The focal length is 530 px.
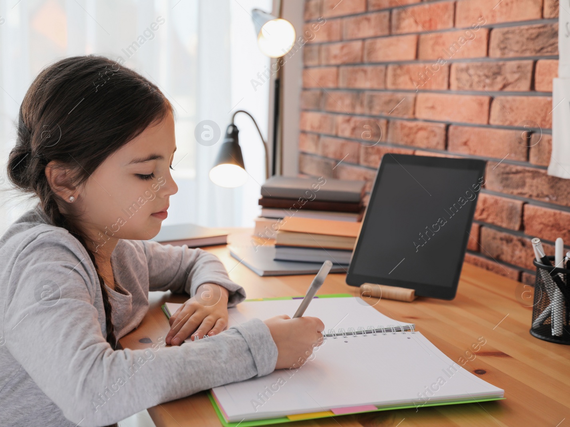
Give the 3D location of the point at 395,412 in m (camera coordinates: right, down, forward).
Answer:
(0.14, 0.25, 0.65)

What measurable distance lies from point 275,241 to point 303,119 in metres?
0.87

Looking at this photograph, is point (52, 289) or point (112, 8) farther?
point (112, 8)

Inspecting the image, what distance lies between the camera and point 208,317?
34.0 inches

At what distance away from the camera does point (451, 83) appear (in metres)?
1.36

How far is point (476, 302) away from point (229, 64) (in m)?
1.32

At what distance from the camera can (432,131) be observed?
1435mm

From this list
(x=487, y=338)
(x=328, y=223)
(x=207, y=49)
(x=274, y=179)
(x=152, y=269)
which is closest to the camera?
(x=487, y=338)

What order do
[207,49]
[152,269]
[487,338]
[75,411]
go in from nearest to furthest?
[75,411]
[487,338]
[152,269]
[207,49]

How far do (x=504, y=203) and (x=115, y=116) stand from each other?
2.89 feet

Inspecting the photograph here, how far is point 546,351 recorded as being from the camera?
822mm

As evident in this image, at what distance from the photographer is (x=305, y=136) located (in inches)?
82.8

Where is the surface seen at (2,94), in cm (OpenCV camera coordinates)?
(-88, -37, 164)

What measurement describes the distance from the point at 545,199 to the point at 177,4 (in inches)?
53.8

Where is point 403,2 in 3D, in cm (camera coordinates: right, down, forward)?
(34, -61, 152)

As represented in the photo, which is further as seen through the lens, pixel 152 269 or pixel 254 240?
pixel 254 240

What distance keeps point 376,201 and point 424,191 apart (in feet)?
0.35

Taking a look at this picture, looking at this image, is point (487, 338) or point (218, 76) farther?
point (218, 76)

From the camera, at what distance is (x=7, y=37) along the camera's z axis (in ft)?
5.36

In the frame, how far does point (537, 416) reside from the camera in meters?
0.64

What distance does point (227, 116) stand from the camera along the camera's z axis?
6.60 feet

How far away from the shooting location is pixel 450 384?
69cm

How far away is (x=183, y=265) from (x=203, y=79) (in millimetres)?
1052
